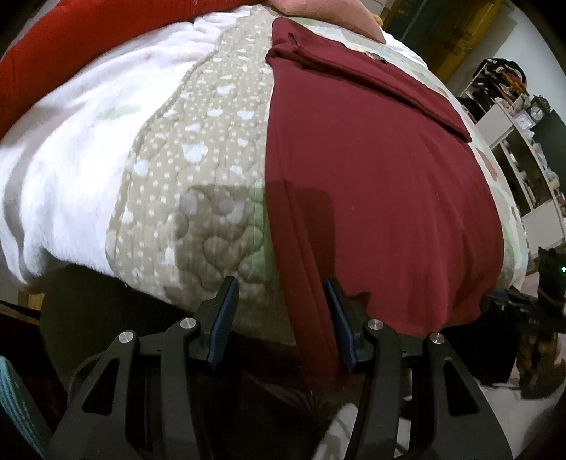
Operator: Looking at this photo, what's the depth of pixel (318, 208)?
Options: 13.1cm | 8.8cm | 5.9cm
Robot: 13.1cm
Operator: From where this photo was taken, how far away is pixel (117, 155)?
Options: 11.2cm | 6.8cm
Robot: 11.2cm
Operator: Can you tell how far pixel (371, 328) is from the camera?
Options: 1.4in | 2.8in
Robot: 2.8in
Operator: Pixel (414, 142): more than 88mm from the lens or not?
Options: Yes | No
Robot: Yes
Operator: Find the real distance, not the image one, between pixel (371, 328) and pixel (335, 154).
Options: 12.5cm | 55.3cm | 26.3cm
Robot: 12.5cm
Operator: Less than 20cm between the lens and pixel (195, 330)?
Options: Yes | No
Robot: Yes
